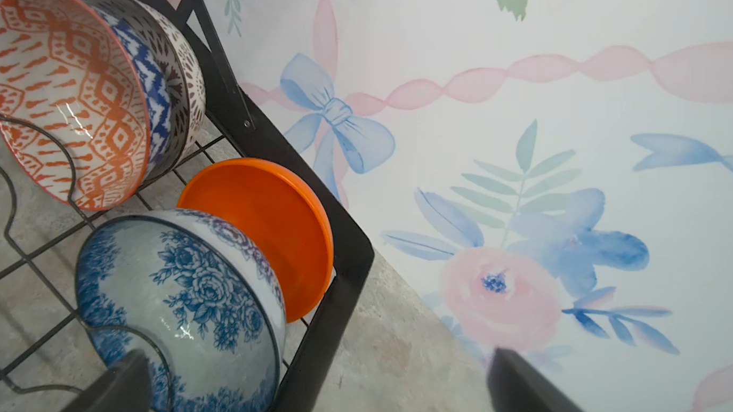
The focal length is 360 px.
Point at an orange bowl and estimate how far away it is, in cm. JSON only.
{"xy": [274, 232], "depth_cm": 25.1}
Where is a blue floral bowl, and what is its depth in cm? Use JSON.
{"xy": [191, 304], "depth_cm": 21.8}
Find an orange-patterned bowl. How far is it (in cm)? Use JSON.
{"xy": [64, 95], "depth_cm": 24.3}
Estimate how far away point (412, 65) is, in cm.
34.3
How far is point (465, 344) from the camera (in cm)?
44.9
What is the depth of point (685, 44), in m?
0.266
